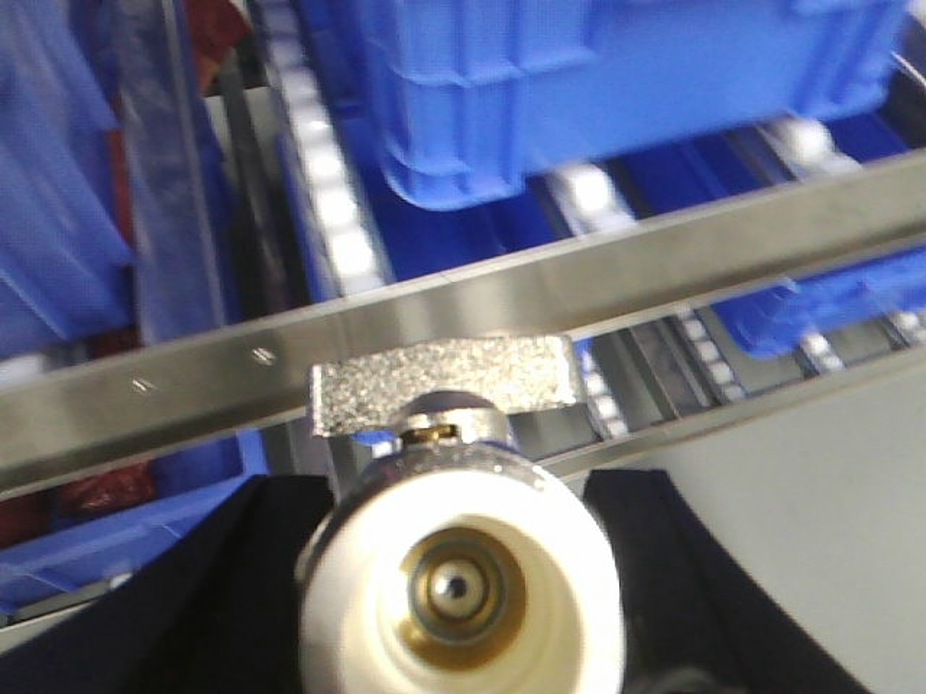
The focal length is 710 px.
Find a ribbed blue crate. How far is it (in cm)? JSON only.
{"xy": [489, 93], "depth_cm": 37.1}
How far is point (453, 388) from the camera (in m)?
0.13
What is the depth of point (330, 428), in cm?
13.3
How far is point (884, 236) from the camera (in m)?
0.45
